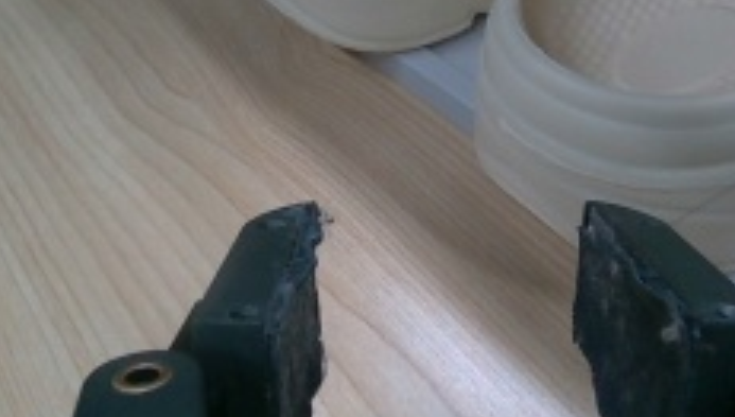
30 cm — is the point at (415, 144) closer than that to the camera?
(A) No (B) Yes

B

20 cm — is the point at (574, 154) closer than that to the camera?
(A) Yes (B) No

A

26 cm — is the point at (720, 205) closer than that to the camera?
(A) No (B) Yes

B

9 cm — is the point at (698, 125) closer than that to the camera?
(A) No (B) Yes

A

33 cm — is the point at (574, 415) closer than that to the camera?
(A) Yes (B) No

A

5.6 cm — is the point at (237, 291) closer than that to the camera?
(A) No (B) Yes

A

